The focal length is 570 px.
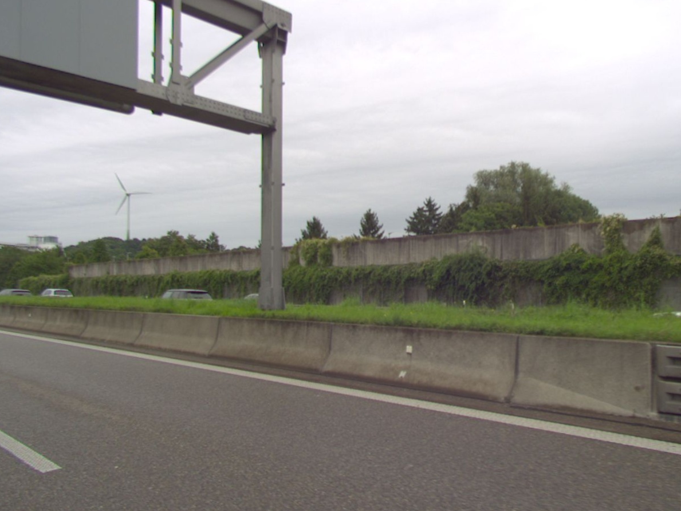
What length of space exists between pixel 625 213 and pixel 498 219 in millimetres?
27588

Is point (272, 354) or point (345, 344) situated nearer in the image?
point (345, 344)

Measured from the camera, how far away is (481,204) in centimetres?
6661

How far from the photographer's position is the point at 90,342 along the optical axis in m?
16.3

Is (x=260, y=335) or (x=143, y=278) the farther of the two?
(x=143, y=278)

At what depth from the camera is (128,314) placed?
49.6ft

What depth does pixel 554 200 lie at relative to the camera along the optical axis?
57.2 metres

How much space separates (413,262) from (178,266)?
40.7 m

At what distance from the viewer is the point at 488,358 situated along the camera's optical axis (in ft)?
22.9

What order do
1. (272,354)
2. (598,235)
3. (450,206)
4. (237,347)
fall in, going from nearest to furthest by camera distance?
1. (272,354)
2. (237,347)
3. (598,235)
4. (450,206)

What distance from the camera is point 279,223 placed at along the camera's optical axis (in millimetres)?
13952

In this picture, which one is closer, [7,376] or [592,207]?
[7,376]

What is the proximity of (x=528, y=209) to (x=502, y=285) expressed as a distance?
2043 centimetres

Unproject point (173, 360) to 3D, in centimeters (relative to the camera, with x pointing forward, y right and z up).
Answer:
(1166, -324, -202)

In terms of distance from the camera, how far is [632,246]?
111 feet

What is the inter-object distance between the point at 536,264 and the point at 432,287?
29.8ft

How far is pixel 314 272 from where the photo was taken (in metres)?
54.9

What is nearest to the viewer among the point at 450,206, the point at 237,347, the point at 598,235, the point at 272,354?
the point at 272,354

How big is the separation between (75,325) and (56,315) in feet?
5.65

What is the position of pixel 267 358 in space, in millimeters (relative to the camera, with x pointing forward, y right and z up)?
(10302, -1270, -1767)

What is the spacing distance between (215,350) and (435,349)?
18.2 feet

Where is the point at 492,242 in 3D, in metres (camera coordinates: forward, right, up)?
(41.15, 11.19, 0.98)

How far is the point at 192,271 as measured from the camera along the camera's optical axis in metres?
74.2
